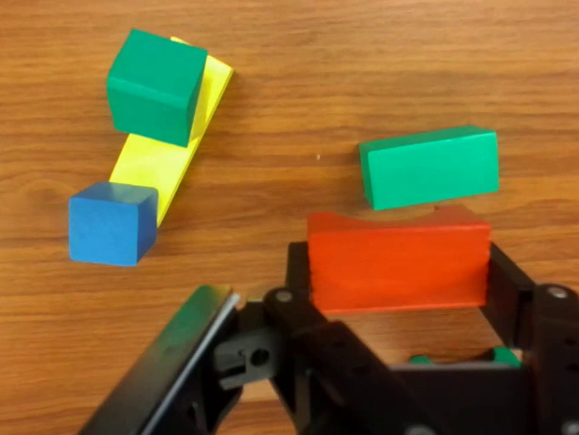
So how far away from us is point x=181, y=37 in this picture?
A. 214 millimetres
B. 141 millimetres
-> A.
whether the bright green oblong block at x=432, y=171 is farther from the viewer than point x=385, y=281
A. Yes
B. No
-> A.
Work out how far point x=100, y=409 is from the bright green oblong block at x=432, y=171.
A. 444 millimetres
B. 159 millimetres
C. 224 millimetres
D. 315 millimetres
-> B.
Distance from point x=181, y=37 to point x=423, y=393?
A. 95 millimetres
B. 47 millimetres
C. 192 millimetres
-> C.
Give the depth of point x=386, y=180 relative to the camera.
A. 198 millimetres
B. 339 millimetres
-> A.
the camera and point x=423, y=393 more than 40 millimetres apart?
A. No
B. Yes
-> B.
